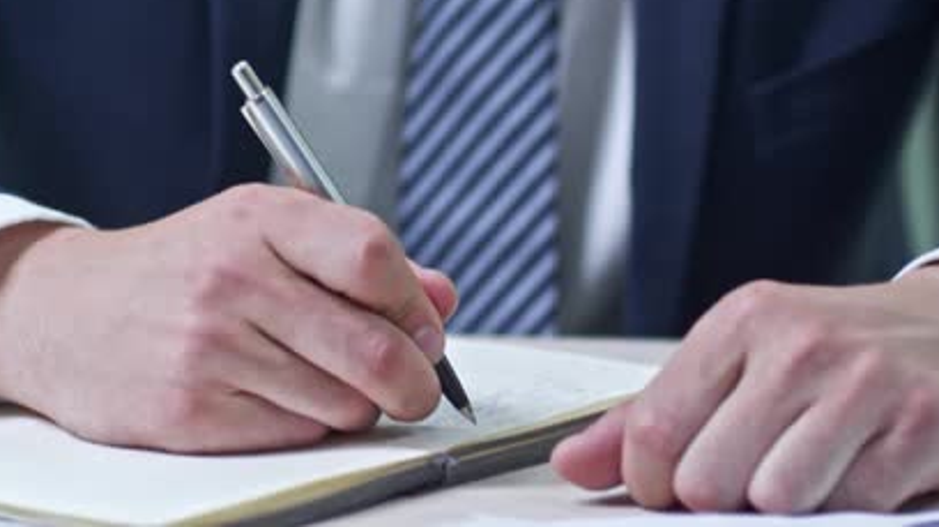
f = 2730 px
- Tell me the actual length of the silver pen. Use inches. Just the number.
= 5.0
- I'd like the distance from the camera to the silver pen. Use inches. Just the number.
= 31.6
